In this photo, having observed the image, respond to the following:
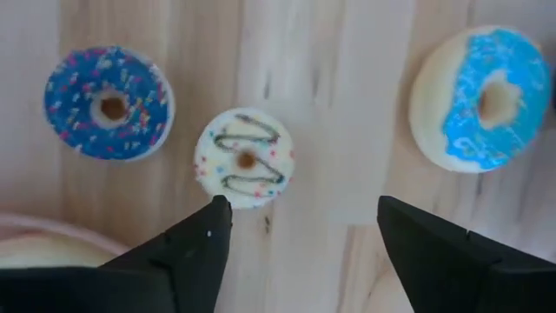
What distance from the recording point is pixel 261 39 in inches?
5.61

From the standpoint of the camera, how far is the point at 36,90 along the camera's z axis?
4.80 inches

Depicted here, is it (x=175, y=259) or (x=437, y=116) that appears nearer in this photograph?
(x=175, y=259)

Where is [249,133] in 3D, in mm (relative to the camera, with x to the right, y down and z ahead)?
(-14, -11, 132)

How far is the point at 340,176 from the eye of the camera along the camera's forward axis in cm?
16.6

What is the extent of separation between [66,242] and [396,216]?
0.412 feet

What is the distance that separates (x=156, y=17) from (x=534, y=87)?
20.0 centimetres

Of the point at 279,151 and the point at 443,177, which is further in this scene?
the point at 443,177

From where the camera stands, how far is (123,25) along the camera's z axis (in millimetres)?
126

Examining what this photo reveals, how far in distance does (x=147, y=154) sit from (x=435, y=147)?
15.0 cm

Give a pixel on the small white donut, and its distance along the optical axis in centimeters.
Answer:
[243,159], 13.4 centimeters

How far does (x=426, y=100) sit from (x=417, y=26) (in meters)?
0.046

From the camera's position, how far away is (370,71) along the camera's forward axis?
160mm

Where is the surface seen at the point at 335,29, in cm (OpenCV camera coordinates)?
(3.0, -6.9, 15.1)

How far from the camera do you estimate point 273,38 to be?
0.144 meters

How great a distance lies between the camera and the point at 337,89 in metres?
0.157

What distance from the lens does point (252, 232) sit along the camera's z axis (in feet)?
0.520

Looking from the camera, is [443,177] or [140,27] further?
[443,177]

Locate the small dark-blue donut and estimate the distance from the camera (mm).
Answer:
(109, 104), 118 mm
